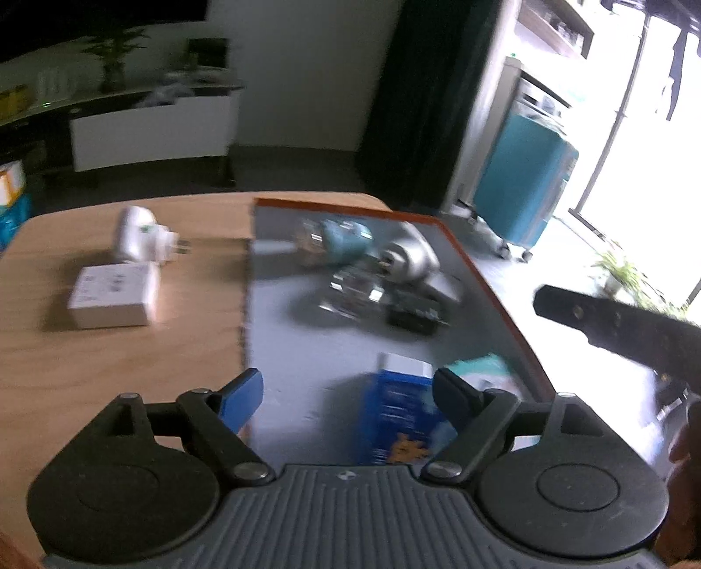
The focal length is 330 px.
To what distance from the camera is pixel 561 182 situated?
104.9cm

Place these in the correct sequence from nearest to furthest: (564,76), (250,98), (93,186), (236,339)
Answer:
1. (236,339)
2. (93,186)
3. (250,98)
4. (564,76)

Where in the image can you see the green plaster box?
(480, 368)

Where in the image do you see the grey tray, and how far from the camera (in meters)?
(289, 350), 0.238 meters

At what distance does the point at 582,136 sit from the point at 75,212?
2.85 m

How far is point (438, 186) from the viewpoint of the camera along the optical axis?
1.23m

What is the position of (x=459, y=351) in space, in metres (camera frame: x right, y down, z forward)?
(0.097, 0.045, 0.275)

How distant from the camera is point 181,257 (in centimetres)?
29.2

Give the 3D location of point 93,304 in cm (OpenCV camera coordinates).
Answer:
(-19.4, 0.3, 19.4)

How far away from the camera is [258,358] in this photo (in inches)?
8.94

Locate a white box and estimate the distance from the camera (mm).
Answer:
[112, 296], 204 mm

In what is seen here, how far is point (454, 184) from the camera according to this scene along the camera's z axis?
1270 millimetres

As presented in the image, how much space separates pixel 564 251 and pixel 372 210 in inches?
69.93

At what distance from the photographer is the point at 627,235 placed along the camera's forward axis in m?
1.71

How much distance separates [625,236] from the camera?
172.5 centimetres

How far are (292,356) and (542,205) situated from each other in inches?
50.31

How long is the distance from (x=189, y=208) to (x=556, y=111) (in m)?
1.90

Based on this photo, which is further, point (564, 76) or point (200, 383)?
point (564, 76)

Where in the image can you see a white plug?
(140, 234)

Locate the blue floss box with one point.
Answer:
(401, 420)

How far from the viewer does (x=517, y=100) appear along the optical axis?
120.7 cm

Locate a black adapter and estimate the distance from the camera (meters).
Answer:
(416, 313), 0.280 meters

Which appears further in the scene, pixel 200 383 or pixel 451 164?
pixel 451 164
